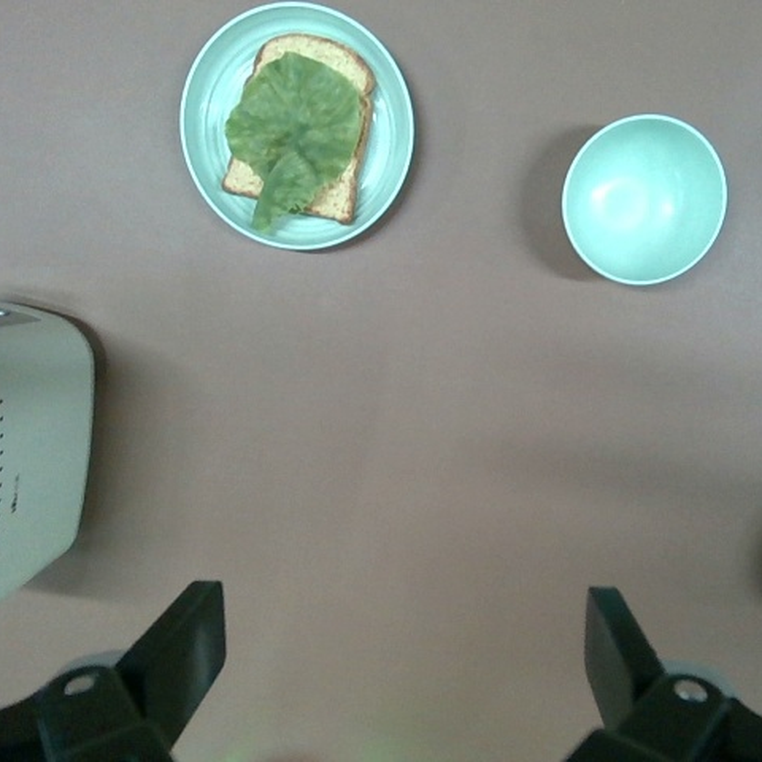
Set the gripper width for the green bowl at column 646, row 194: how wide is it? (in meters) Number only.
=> 0.13
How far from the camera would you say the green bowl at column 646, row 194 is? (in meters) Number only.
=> 0.54
